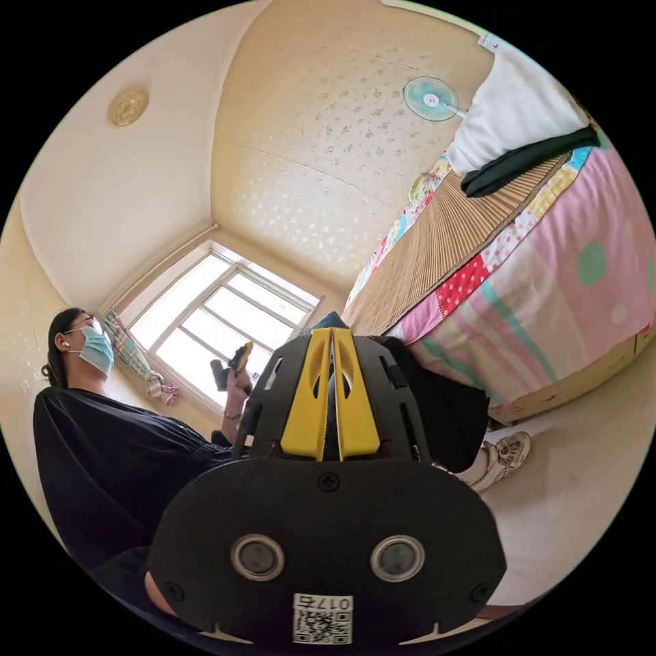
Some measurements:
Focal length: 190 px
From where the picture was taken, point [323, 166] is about 169 cm away.
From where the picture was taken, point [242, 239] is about 304 cm away.
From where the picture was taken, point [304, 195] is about 207 cm away.
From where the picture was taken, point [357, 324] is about 110 cm away.
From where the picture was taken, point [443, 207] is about 66 cm away.
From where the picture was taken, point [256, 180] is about 206 cm away.
